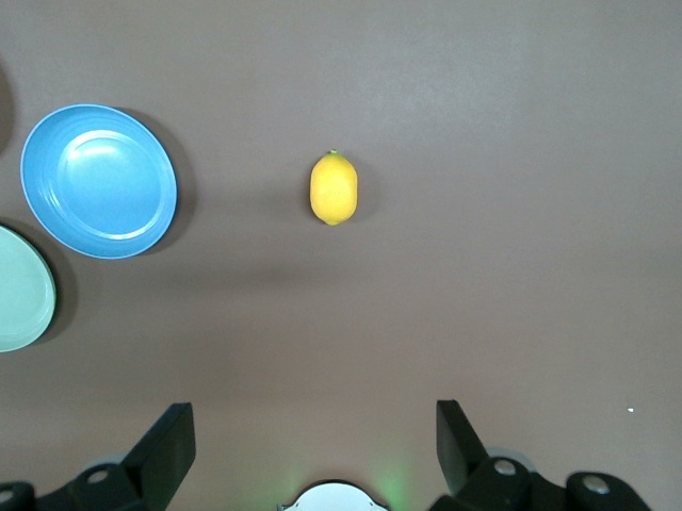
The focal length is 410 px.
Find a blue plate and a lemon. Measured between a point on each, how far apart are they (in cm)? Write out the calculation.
Blue plate: at (98, 178), depth ~ 55.2 cm
Lemon: at (335, 176), depth ~ 50.8 cm
Difference across the image ~ 32.0 cm
Depth difference = 55.2 - 50.8 = 4.4 cm
Straight-line distance = sqrt(difference across the image**2 + depth difference**2) = sqrt(32.0**2 + 4.4**2) = 32.3 cm
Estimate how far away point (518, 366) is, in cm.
63.7
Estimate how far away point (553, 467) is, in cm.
68.7
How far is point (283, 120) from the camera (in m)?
0.542
